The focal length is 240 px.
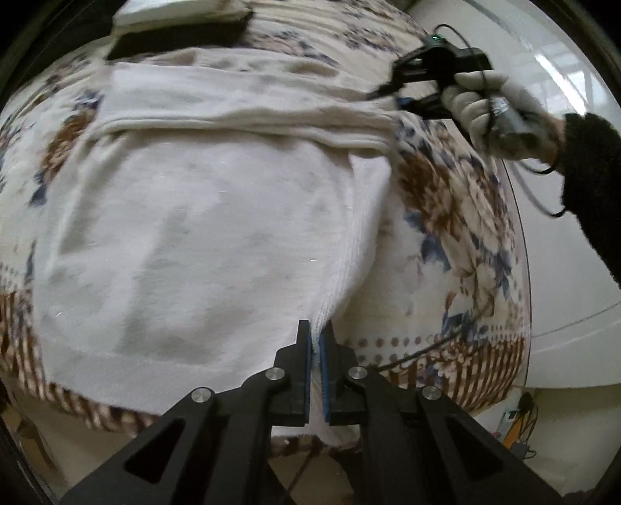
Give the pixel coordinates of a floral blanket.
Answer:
(438, 202)

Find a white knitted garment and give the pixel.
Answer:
[193, 232]

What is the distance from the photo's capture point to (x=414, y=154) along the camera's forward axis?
0.34m

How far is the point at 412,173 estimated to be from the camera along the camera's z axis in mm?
332

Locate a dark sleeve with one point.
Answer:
(590, 175)

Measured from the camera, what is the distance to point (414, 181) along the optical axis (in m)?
0.33
